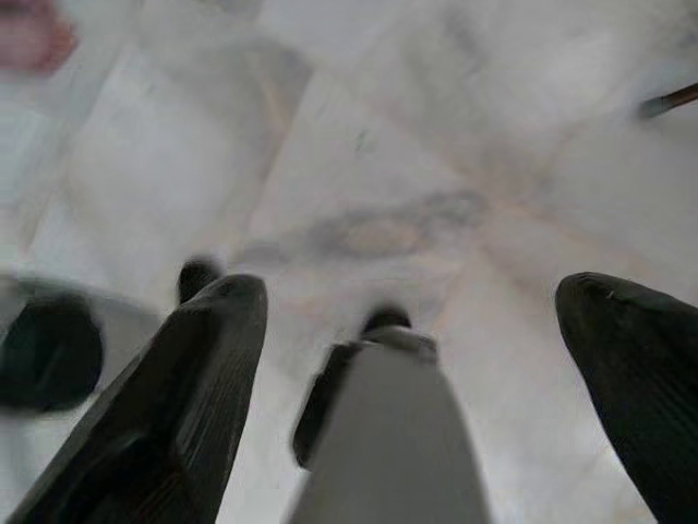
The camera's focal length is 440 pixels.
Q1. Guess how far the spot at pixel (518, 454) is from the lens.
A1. 60.5 cm

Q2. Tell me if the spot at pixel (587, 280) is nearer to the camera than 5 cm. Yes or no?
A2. no

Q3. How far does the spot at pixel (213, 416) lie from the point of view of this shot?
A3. 6.6 cm

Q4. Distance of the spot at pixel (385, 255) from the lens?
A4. 63.7 cm

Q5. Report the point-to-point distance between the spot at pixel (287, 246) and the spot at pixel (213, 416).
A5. 59.5 cm

